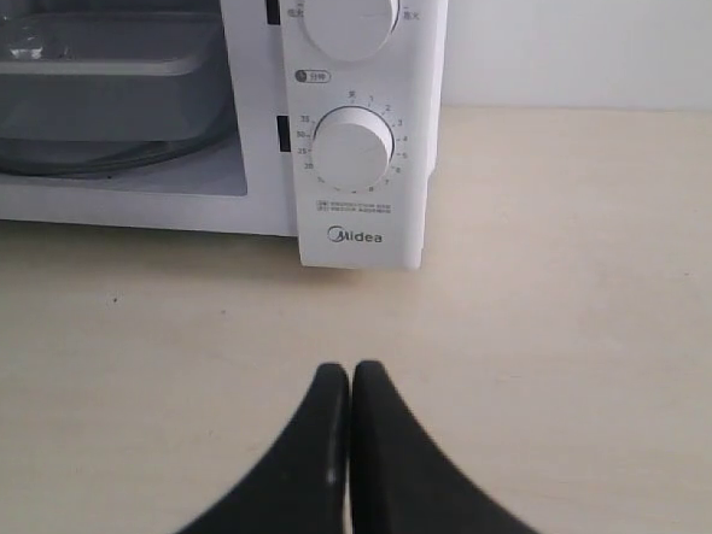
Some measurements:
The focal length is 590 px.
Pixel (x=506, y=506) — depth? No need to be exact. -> 28 cm
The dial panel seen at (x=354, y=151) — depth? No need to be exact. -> 33 cm
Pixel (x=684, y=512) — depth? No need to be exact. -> 28 cm
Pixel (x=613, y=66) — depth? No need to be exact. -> 62 cm
